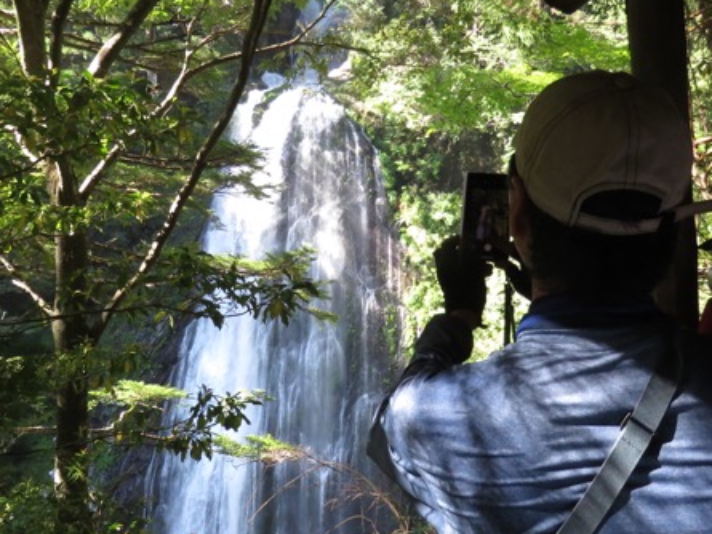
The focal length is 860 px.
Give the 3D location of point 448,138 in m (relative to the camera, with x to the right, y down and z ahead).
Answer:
(1.61, -2.23, 14.74)

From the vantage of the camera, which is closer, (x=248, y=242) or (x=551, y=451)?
(x=551, y=451)

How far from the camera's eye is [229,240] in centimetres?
1499

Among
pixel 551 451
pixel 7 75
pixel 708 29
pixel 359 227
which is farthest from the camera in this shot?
pixel 359 227

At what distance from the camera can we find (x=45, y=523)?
4.64m

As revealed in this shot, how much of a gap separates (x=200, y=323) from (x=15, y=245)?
931 cm

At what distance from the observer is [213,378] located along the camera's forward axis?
1369cm

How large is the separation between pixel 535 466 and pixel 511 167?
0.40 meters

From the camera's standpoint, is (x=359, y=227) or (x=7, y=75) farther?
(x=359, y=227)

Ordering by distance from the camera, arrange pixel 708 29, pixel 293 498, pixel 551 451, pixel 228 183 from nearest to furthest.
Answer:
pixel 551 451, pixel 708 29, pixel 228 183, pixel 293 498

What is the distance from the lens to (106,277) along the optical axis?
5.42 meters

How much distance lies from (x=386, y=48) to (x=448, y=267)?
8937 mm

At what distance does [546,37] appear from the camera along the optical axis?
8.11 m

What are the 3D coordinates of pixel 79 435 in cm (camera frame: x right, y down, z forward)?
(-156, 95, 497)

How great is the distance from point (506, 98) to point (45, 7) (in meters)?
4.91

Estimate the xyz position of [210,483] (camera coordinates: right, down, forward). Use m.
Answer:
(-2.08, 3.08, 12.61)

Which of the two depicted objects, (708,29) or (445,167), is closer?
(708,29)

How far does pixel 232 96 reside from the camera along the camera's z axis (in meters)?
5.60

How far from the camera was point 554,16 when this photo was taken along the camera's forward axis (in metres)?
8.11

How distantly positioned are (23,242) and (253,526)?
867cm

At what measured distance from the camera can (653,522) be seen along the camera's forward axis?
3.21 ft

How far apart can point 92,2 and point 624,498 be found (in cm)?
594

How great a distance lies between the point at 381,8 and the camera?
15.1 meters
